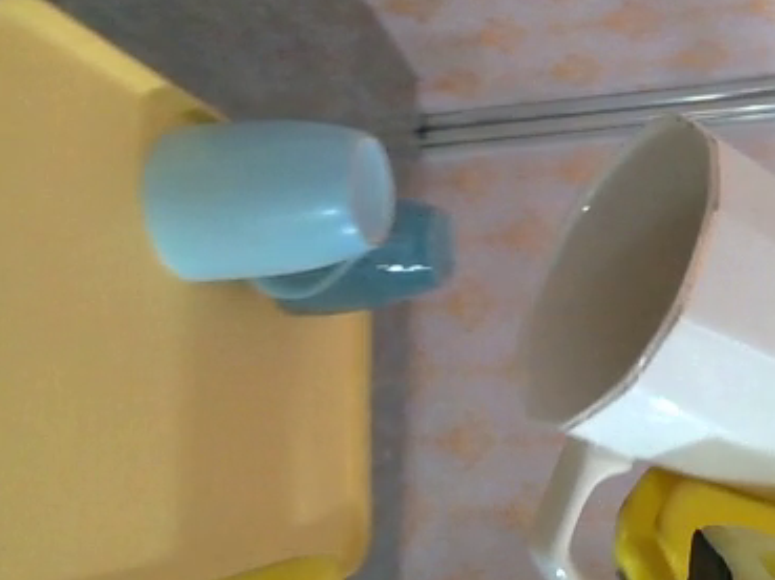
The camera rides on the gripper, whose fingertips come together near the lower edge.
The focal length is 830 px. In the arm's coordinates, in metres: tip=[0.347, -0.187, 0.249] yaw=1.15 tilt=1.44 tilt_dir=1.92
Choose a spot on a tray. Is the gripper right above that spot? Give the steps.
Tray: pixel (51, 391)
Going straight down, the gripper lands: left of the picture
Error right in the picture ≈ 0.192 m
Error up in the picture ≈ 0.061 m
Picture right, in the arm's axes = (cos(yaw), sin(yaw)) = (cos(1.15), sin(1.15)) = (0.408, 0.913)
Picture up, in the arm's axes = (-sin(yaw), cos(yaw)) = (-0.913, 0.408)
Move = error right × picture right + error up × picture up = 0.192 × (0.408, 0.913) + 0.061 × (-0.913, 0.408) = (0.023, 0.200) m
New position = tip + move = (0.347, -0.187) + (0.023, 0.200) = (0.370, 0.013) m
Distance to move = √(0.023² + 0.200²) = 0.201 m
Lined up (within 0.02 m)? 0.201 ≥ 0.02, so no
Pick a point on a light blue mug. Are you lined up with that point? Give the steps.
Light blue mug: pixel (263, 198)
Going straight down, the gripper lands: left of the picture
Error right in the picture ≈ 0.232 m
Error up in the picture ≈ 0.155 m
Picture right, in the arm's axes = (cos(yaw), sin(yaw)) = (cos(1.15), sin(1.15)) = (0.408, 0.913)
Picture up, in the arm's axes = (-sin(yaw), cos(yaw)) = (-0.913, 0.408)
Move = error right × picture right + error up × picture up = 0.232 × (0.408, 0.913) + 0.155 × (-0.913, 0.408) = (-0.047, 0.275) m
New position = tip + move = (0.347, -0.187) + (-0.047, 0.275) = (0.300, 0.088) m
Distance to move = √((-0.047)² + 0.275²) = 0.279 m
Lined up (within 0.02 m)? 0.279 ≥ 0.02, so no
